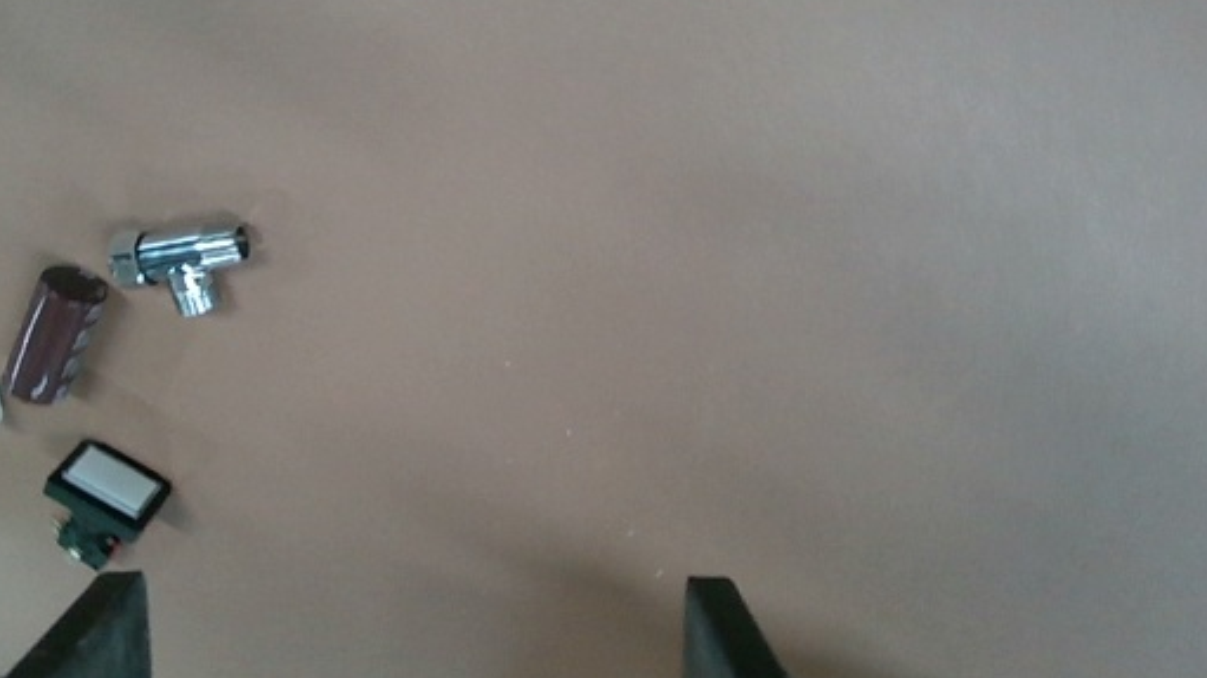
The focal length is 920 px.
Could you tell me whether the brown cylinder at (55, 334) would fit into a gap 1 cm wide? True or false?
false
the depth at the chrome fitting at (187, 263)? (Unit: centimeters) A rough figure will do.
That's 39 cm.
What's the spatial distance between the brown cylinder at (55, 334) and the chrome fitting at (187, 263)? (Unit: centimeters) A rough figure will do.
The distance is about 7 cm.
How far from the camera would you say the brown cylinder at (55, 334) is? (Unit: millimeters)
The camera is 408 mm from the brown cylinder at (55, 334).
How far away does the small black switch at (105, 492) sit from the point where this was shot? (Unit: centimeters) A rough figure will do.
43 cm, roughly.
